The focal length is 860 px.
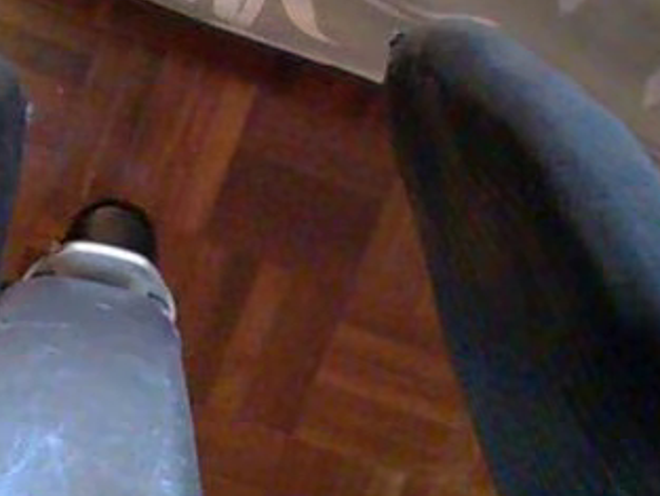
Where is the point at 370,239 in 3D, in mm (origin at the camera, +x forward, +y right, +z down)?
(688, 29, -7)

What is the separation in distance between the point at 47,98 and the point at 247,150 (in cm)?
15.9

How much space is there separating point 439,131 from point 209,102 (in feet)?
1.86

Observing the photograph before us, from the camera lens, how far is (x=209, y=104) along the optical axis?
25.01 inches

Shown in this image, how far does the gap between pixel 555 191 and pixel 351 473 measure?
0.69m

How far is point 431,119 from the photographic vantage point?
90mm

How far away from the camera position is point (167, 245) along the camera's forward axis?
0.65 metres

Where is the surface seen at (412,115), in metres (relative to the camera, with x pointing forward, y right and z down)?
(0.095, 0.009, -0.015)

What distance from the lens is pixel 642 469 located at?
0.07 metres

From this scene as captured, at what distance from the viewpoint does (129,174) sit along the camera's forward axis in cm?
63.3

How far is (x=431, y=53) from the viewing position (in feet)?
0.29

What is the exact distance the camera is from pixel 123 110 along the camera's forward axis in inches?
24.47

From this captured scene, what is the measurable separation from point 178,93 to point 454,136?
569mm

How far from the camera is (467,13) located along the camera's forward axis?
0.34 metres

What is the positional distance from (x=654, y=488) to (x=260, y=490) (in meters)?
0.68

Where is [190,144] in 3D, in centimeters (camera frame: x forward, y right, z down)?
(63.9, -10.8, -7.9)

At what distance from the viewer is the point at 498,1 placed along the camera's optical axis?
32.3cm

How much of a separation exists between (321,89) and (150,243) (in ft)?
0.58
